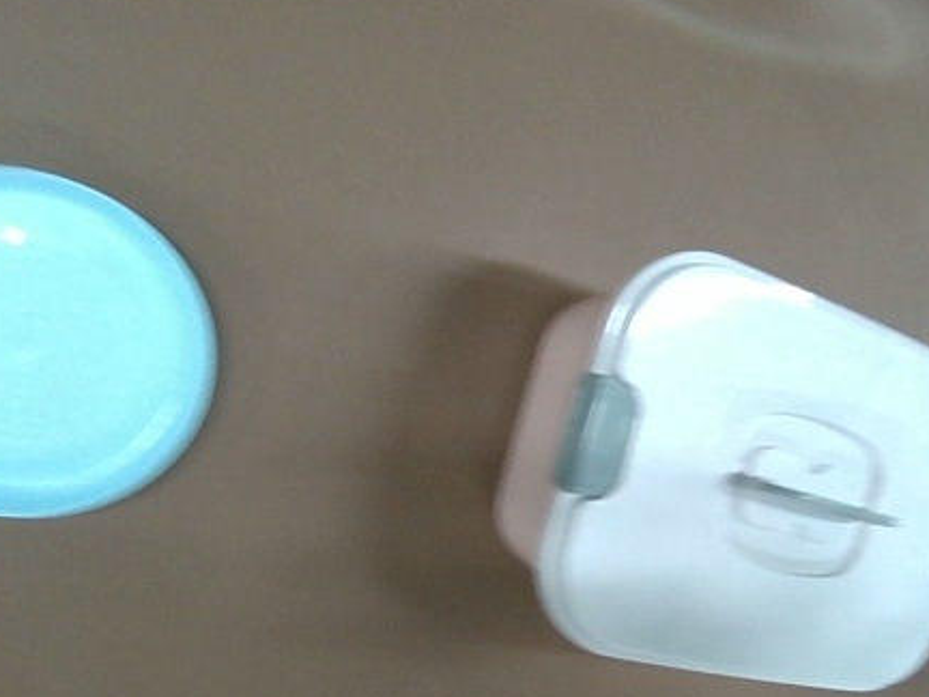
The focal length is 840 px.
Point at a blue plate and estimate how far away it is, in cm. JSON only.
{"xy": [41, 332], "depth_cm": 45.2}
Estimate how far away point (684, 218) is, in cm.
62.9
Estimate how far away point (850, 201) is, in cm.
69.8
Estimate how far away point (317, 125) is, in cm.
50.6
